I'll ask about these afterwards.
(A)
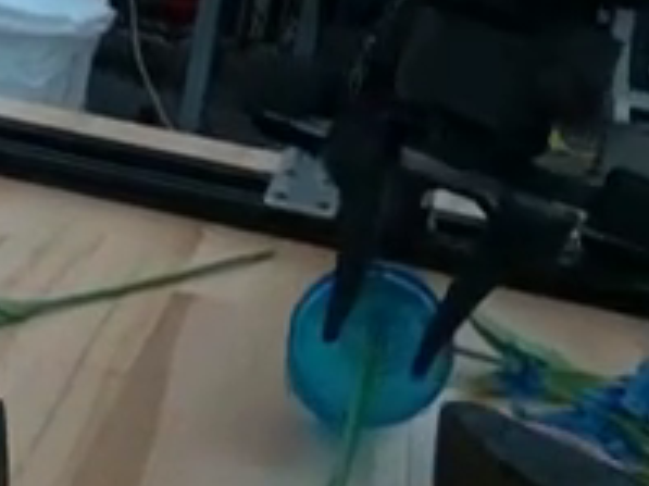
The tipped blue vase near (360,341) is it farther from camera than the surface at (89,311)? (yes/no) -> no
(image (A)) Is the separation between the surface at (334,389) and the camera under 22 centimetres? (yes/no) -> no
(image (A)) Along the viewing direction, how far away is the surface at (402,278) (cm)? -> The surface at (402,278) sits 45.3 centimetres from the camera.
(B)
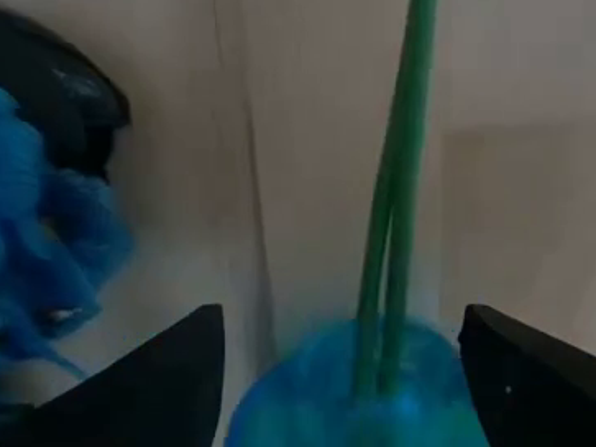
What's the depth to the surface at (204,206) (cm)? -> The z-distance from the camera to the surface at (204,206) is 12.7 centimetres.
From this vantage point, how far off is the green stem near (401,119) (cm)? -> Seen from the camera, the green stem near (401,119) lies at a depth of 12.3 centimetres.
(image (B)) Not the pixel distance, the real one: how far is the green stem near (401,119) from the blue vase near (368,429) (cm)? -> Straight-line distance, the green stem near (401,119) to the blue vase near (368,429): 7.5 centimetres.
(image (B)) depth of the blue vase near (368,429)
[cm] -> Looking through the camera, the blue vase near (368,429) is about 12.8 centimetres away.
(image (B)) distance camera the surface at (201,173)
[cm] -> The distance from the camera to the surface at (201,173) is 12.4 centimetres.
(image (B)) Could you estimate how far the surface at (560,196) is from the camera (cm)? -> The picture puts the surface at (560,196) at a depth of 13.2 centimetres.
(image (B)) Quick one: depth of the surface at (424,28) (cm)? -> The surface at (424,28) sits 11.7 centimetres from the camera.
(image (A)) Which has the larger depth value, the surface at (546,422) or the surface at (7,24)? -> From the camera's viewpoint, the farther of the surface at (546,422) and the surface at (7,24) is the surface at (7,24).
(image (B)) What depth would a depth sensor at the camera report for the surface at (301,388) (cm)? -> Looking through the camera, the surface at (301,388) is about 13.4 centimetres away.
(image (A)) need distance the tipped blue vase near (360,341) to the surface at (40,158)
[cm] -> As the crow flies, the tipped blue vase near (360,341) to the surface at (40,158) is 37.2 centimetres.
